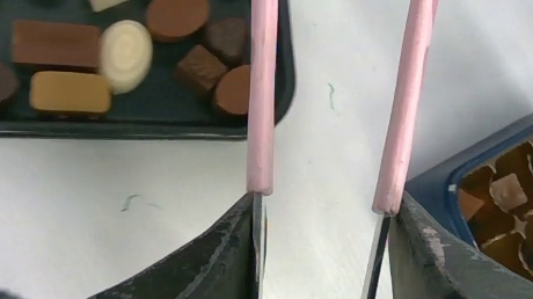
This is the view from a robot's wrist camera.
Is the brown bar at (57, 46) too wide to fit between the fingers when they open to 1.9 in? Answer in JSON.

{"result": false}

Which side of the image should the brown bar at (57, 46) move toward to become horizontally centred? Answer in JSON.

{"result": "right"}

